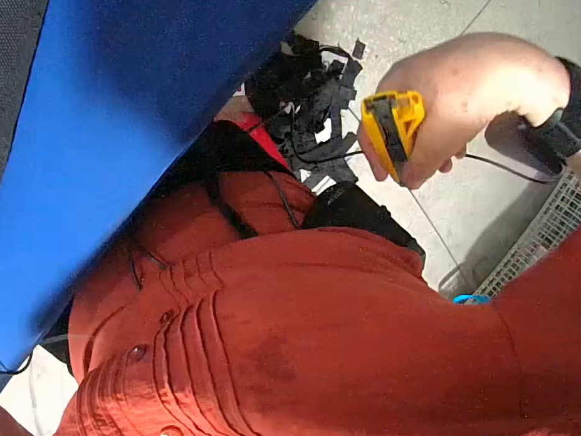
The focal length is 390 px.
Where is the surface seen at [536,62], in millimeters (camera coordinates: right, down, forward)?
(155, -90, 185)

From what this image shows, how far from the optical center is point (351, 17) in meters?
0.960

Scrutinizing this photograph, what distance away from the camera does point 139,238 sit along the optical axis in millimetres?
315

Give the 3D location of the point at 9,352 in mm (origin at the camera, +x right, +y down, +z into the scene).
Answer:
(-251, 128, 269)

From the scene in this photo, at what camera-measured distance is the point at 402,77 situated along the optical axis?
23.9cm

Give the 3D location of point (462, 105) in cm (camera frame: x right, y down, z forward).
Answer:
(10.8, -6.7, 21.3)

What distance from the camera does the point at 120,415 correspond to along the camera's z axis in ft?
0.576

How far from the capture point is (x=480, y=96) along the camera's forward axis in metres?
0.208

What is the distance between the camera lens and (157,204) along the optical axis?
0.332 m

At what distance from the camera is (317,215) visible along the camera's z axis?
1.258 ft

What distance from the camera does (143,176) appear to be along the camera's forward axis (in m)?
0.257

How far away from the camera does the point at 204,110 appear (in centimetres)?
25.3
